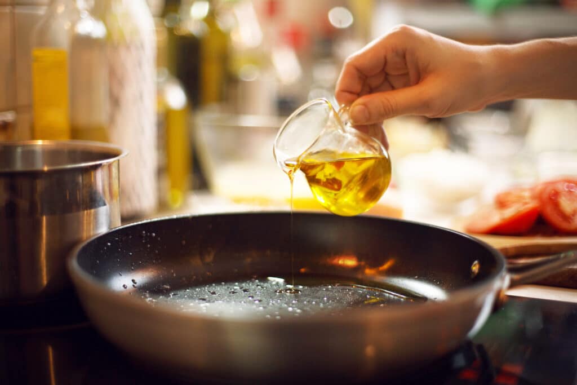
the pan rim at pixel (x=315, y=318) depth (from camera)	487 mm
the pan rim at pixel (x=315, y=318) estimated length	231 mm
